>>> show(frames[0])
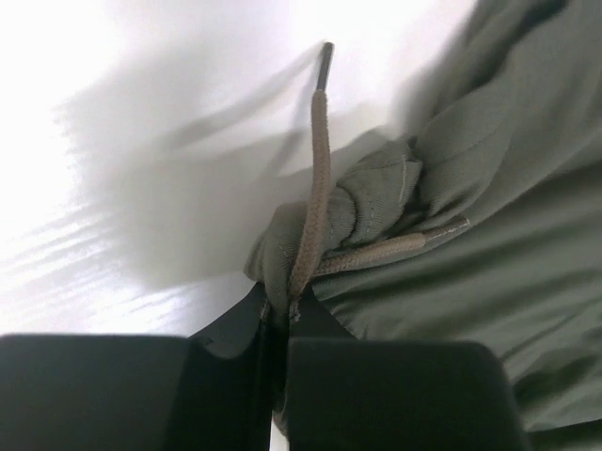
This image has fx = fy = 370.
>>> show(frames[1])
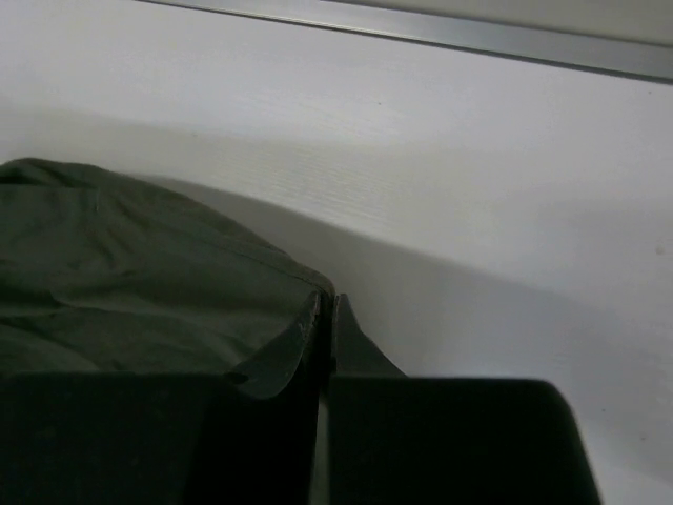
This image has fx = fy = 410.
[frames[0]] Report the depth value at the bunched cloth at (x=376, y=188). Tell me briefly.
The camera is 13.5 cm from the bunched cloth at (x=376, y=188).

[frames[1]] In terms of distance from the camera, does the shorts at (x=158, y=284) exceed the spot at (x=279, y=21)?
No

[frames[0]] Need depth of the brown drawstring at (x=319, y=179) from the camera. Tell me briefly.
Around 12.2 cm.

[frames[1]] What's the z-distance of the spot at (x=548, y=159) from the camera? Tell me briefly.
Roughly 29.7 cm.

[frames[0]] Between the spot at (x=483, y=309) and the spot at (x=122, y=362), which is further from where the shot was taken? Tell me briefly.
the spot at (x=483, y=309)

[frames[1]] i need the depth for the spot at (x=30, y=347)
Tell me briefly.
Its depth is about 31.3 cm.

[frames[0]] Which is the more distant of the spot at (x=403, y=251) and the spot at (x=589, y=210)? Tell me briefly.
Probably the spot at (x=589, y=210).

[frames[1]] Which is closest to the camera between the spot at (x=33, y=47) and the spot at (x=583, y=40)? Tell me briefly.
The spot at (x=583, y=40) sits closer.

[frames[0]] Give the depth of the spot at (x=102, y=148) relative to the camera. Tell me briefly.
Roughly 12.0 cm.

